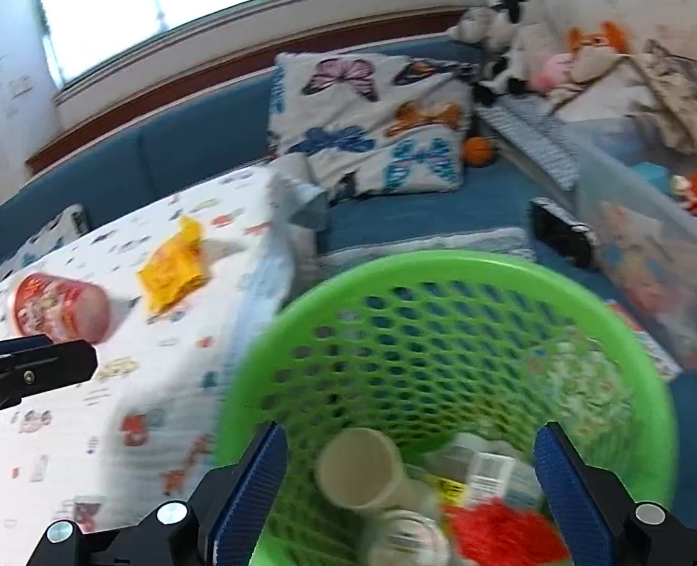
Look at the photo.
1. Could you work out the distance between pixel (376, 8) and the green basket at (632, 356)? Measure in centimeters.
195.7 centimeters
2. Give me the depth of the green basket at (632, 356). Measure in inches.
8.1 inches
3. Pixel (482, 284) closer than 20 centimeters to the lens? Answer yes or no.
no
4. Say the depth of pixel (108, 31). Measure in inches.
63.5 inches
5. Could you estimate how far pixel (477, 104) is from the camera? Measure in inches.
45.0 inches
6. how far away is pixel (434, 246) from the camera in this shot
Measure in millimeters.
859 millimeters
